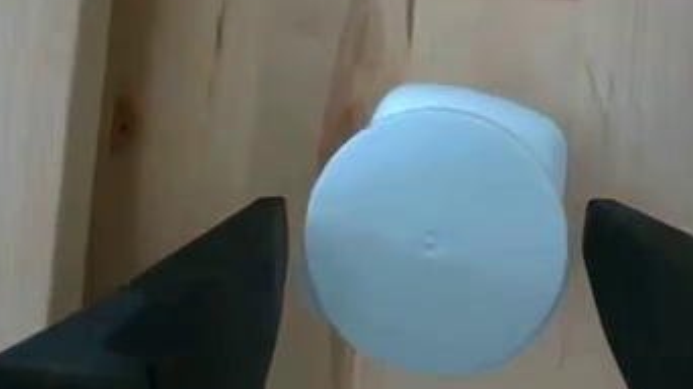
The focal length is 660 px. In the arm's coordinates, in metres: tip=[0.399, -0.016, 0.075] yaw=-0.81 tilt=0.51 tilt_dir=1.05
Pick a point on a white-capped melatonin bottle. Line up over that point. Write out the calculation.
White-capped melatonin bottle: pixel (438, 238)
Going straight down, the gripper lands at: (439, 226)
Error right in the image ≈ 0.000 m
Error up in the image ≈ -0.001 m
Image right, in the arm's axes = (cos(yaw), sin(yaw)) = (cos(-0.81), sin(-0.81)) = (0.689, -0.724)
Image up, in the arm's axes = (-sin(yaw), cos(yaw)) = (0.724, 0.689)
Move = error right * image right + error up * image up = 0.000 * (0.689, -0.724) + (-0.001) * (0.724, 0.689) = (-0.001, -0.001) m
Target = tip + move = (0.399, -0.016) + (-0.001, -0.001) = (0.398, -0.017) m
Distance to move = sqrt((-0.001)^2 + (-0.001)^2) = 0.001 m
Lined up already (within 0.02 m)? 0.001 < 0.02, so yes
